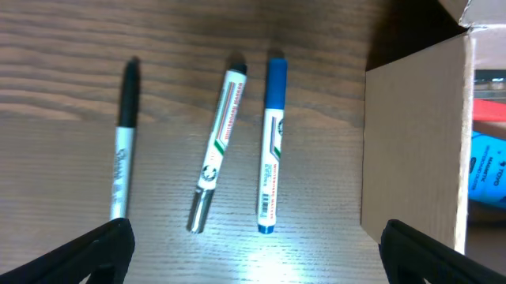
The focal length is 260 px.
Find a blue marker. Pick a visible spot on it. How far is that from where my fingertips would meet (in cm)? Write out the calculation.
Where the fingertips would meet: at (252, 233), depth ~ 9.5 cm
Blue marker: at (278, 64), depth ~ 19.5 cm
Forward = object depth - fingertip depth = 19.5 - 9.5 = 10.0 cm
Right of the fingertips ~ 1.9 cm
Down from the fingertips ~ -9.3 cm
Distance = sqrt(forward**2 + right**2 + down**2) = sqrt(10.0**2 + 1.9**2 + (-9.3)**2) = 13.8 cm
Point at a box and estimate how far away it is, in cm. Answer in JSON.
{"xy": [419, 87], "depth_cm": 14.3}
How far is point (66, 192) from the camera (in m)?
0.21
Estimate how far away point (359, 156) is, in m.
0.22
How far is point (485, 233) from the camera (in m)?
0.21
